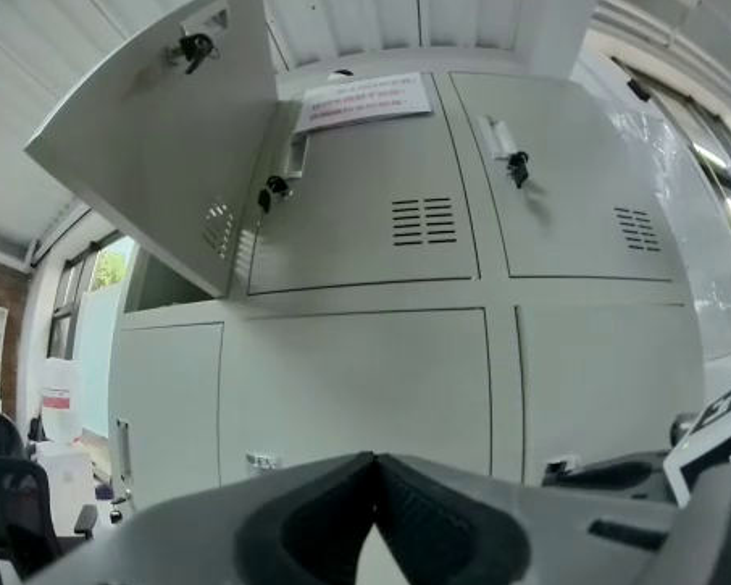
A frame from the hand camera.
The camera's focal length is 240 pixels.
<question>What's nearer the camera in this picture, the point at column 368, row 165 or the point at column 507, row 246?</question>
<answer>point at column 507, row 246</answer>
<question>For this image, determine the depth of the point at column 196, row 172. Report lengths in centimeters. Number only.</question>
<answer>20.7</answer>
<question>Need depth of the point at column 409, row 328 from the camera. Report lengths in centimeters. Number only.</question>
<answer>22.6</answer>
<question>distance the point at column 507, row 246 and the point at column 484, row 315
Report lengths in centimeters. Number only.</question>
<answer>8.3</answer>
